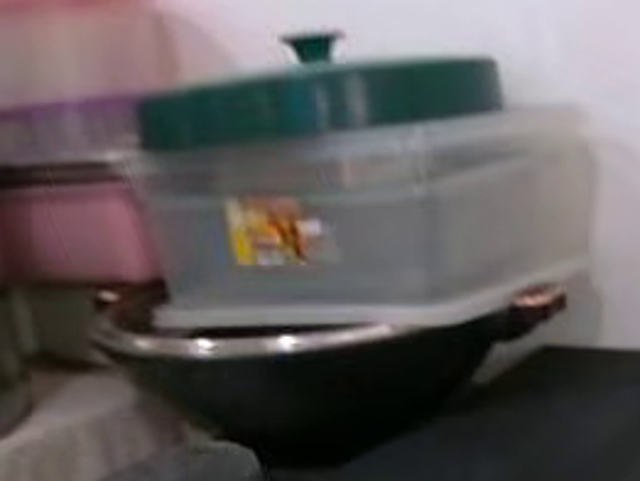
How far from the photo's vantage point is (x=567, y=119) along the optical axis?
0.70 m

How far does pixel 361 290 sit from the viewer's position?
619 millimetres

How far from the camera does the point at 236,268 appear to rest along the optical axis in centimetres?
68.5

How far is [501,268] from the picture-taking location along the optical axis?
0.64 metres

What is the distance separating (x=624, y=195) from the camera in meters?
0.69

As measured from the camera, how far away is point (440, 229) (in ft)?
1.92

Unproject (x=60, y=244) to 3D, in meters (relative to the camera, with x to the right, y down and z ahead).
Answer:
(-0.201, 0.006, 0.829)

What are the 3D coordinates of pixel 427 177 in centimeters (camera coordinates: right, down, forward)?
(6.2, -3.5, 56.9)

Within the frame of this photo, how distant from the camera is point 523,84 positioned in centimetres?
71.7

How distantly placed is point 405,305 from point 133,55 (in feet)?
1.17

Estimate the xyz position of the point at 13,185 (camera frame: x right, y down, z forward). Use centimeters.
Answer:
(-23.6, -4.0, 84.0)

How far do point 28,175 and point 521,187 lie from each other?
396 mm

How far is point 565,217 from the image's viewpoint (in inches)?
27.80

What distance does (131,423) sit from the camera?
2.507 feet

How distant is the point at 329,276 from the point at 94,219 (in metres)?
0.25
